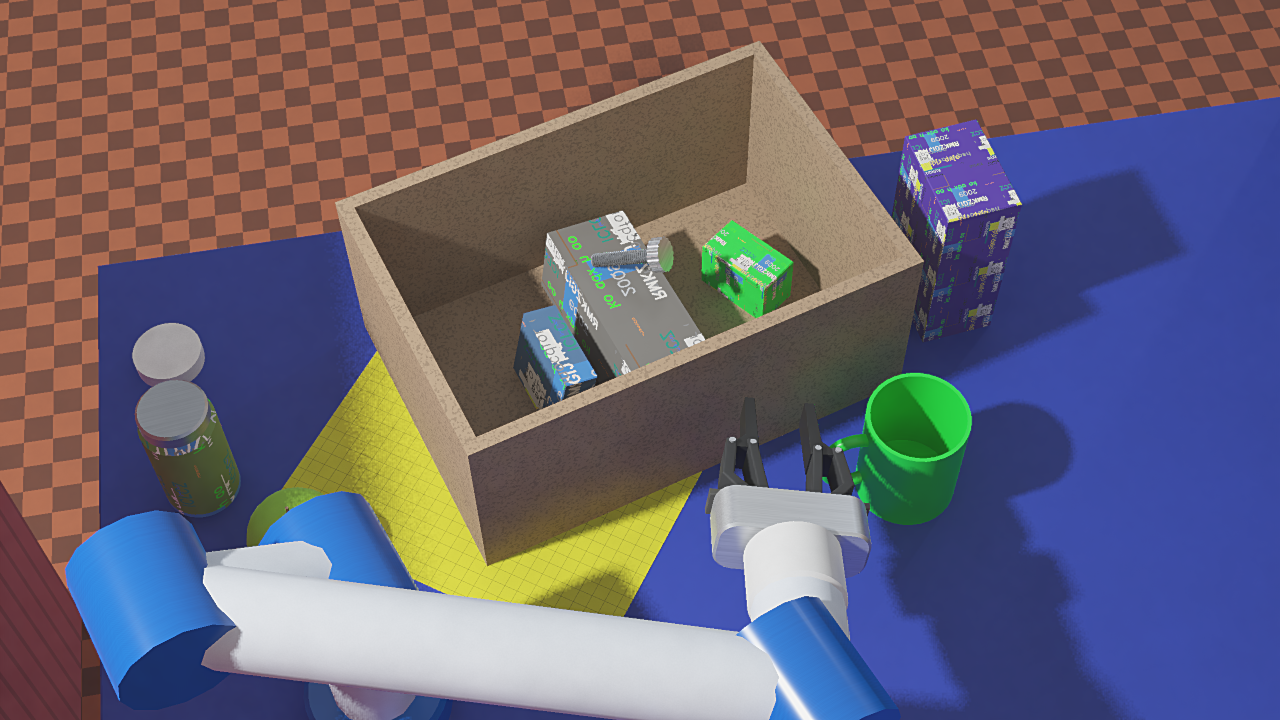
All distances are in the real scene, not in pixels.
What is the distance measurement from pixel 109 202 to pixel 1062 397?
4.840ft

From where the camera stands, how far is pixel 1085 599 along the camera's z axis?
1387mm

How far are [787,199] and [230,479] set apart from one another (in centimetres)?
52.5

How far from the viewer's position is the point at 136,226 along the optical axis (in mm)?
2434

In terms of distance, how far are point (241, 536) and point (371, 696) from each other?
0.233 m

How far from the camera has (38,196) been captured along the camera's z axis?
2466 mm

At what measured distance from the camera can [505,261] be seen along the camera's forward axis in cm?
154.1

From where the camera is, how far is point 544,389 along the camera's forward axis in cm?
145.1

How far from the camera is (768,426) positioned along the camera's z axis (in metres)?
1.449

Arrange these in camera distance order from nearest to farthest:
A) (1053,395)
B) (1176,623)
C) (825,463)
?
(825,463) → (1176,623) → (1053,395)

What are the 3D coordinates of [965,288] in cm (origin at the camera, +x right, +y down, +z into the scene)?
(26.9, -5.9, 147.3)

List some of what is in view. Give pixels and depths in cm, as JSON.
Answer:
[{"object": "mug", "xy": [914, 431], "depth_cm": 145.3}]

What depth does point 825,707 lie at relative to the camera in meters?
1.080

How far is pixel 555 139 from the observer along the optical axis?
4.745 feet

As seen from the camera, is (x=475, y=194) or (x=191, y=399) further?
(x=475, y=194)

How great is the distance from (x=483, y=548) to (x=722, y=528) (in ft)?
0.835

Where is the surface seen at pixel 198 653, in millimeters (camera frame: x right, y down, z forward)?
(-263, 175, 1060)
